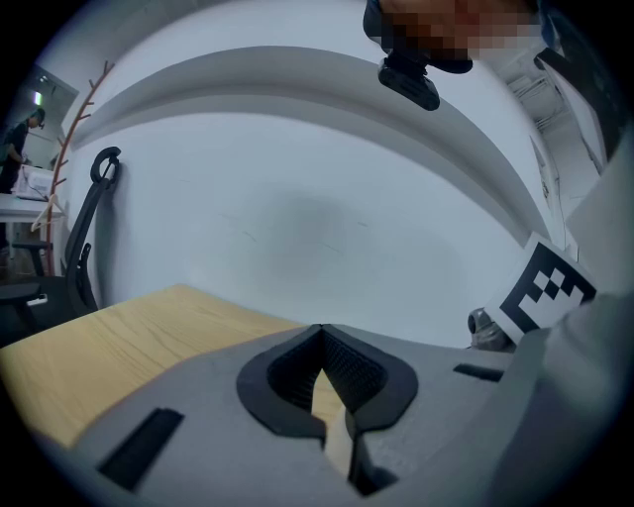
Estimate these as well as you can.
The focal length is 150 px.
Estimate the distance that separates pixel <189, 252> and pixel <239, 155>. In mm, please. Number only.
332
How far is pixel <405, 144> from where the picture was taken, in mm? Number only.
404
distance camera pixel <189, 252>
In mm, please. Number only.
382
